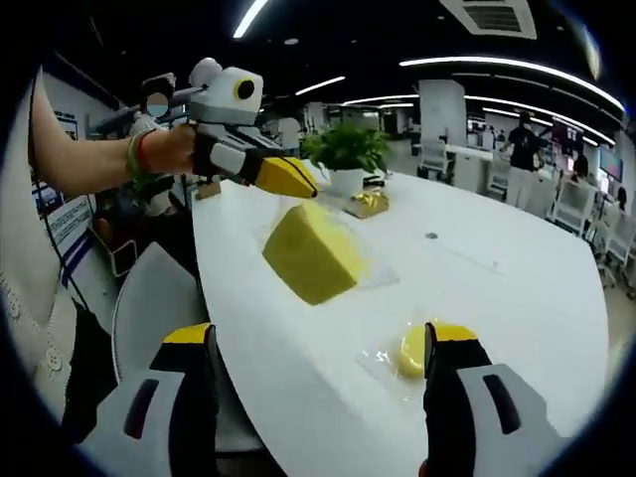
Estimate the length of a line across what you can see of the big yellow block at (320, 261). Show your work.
Real size ≈ 8.6 cm
Edge pixels: (281, 219), (346, 290)
Size in the image = √((346 − 281)² + (290 − 219)²) = 96 px
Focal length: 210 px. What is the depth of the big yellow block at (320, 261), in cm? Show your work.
Distance = focal length × real size ÷ size in the image = 210 × 8.6 ÷ 96 = 18.8 cm
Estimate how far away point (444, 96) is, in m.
3.77
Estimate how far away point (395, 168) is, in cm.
435.8
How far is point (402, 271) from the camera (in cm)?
44.8
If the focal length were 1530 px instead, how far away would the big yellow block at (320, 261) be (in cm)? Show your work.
Distance = focal length × real size ÷ size in the image = 1530 × 8.6 ÷ 96 = 137.1 cm
